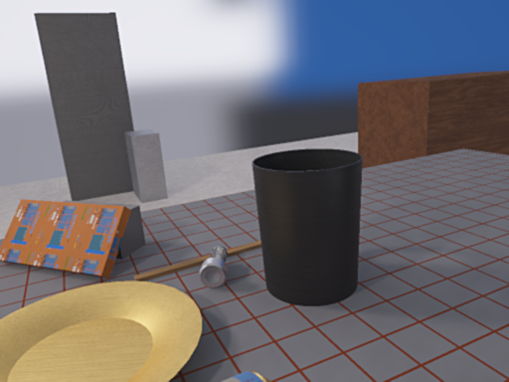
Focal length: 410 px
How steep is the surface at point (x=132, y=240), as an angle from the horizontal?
90 deg.
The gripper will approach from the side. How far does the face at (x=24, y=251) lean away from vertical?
40 deg.
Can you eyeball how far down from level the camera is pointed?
16 deg.
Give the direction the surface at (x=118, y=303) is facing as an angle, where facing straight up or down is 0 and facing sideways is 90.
23 deg.
